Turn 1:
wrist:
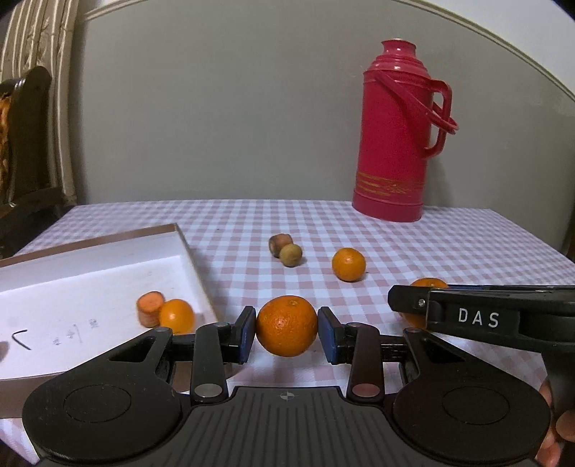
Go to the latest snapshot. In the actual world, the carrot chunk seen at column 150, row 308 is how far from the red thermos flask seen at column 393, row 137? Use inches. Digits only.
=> 17.6
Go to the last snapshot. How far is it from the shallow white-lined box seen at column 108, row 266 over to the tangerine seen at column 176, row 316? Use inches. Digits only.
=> 6.5
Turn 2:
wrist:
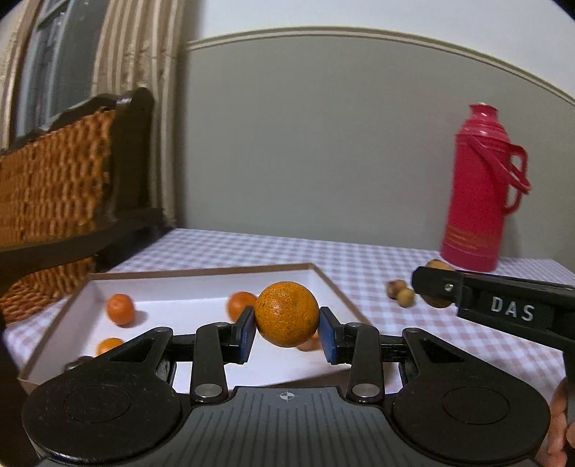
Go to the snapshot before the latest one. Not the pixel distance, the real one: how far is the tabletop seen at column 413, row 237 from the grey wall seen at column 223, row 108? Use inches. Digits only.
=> 18.0
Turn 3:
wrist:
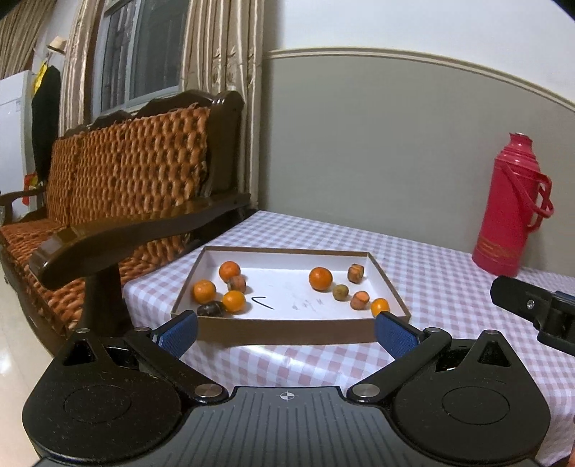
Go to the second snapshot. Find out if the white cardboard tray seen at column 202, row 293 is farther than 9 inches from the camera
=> yes
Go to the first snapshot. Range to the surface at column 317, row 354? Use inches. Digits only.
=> 7.8
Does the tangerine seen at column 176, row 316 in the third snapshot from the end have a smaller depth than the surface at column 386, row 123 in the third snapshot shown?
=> yes
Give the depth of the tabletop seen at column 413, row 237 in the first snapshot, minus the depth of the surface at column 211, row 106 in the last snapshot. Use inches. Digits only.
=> -11.0
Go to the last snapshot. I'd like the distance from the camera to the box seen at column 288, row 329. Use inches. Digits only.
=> 12.9
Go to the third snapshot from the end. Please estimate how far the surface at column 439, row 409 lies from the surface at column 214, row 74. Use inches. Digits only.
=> 24.5
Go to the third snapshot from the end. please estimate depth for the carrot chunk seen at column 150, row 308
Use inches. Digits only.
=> 7.8
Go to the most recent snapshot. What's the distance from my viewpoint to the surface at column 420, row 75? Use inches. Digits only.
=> 22.4
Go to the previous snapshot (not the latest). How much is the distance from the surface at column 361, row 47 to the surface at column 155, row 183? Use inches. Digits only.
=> 25.3
